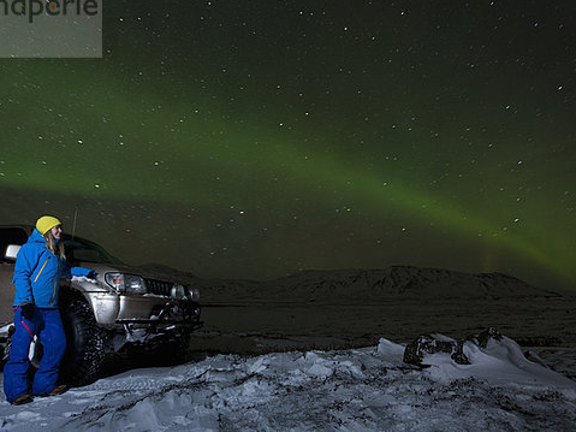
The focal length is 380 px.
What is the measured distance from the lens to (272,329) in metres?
15.3

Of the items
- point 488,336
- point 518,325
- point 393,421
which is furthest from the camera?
point 518,325

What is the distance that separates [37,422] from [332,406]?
2197 mm

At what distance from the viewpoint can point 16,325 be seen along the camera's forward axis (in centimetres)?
340

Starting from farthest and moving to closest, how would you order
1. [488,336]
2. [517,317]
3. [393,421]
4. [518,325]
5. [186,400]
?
[517,317] > [518,325] > [488,336] > [186,400] > [393,421]

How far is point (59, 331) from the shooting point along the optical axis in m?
3.56

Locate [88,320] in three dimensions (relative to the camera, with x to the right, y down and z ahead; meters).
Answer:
(-2.09, 1.10, 3.99)

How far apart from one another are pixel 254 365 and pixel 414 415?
2130 millimetres

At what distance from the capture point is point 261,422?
2607 mm

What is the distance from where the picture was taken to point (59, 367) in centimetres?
368

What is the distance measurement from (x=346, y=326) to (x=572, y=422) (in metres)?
14.7

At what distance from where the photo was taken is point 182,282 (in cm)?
530

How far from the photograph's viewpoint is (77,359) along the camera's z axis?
386cm

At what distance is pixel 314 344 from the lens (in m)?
10.0

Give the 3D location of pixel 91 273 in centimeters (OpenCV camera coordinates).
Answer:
(-208, 61, 402)

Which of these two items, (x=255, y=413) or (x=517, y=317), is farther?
(x=517, y=317)

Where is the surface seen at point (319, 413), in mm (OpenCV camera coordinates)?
(221, 1411, 2759)

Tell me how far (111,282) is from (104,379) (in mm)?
1091

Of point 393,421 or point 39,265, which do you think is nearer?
point 393,421

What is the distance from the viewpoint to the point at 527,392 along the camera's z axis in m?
3.11

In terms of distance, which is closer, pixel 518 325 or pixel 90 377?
pixel 90 377

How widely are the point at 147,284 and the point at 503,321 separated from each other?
61.6ft

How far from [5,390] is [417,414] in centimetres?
347
